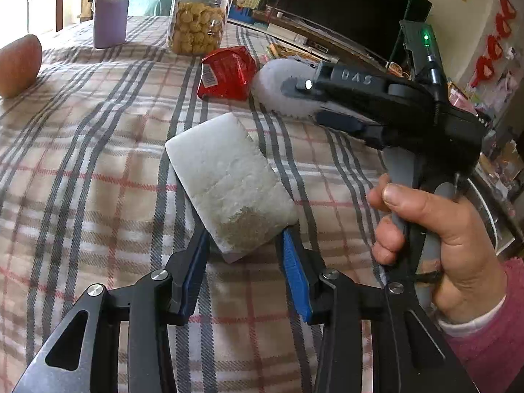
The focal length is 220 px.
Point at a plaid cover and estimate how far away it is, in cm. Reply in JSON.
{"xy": [66, 196], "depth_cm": 10.8}
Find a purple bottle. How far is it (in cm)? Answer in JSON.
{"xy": [115, 20], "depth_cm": 25.0}
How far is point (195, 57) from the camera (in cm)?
29.9
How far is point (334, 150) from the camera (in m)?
0.215
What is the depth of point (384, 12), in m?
1.047
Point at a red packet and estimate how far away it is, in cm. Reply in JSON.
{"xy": [230, 69], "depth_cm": 21.4}
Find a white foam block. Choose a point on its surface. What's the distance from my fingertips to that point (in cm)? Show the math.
Where the fingertips would meet: at (244, 234), depth ≈ 13.1 cm
White foam block: at (242, 202), depth ≈ 11.6 cm
Forward = object depth - fingertip depth = 11.6 - 13.1 = -1.5 cm
Right of the fingertips ≈ -0.1 cm
Down from the fingertips ≈ -2.1 cm
Straight-line distance = √(forward² + right² + down²) = √((-1.5)² + (-0.1)² + (-2.1)²) = 2.6 cm
